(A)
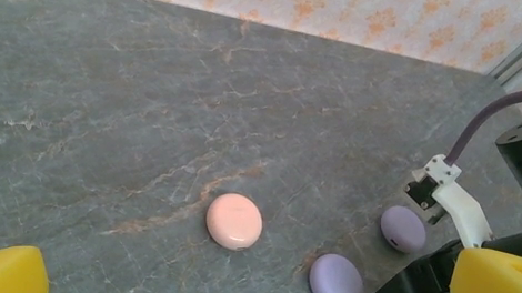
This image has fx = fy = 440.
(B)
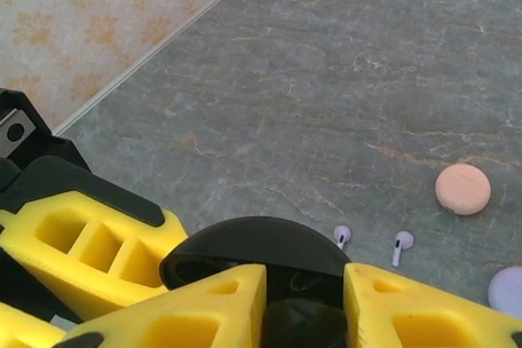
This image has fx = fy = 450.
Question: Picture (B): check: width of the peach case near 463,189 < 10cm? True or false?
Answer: True

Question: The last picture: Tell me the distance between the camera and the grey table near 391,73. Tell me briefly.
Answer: Roughly 54.0cm.

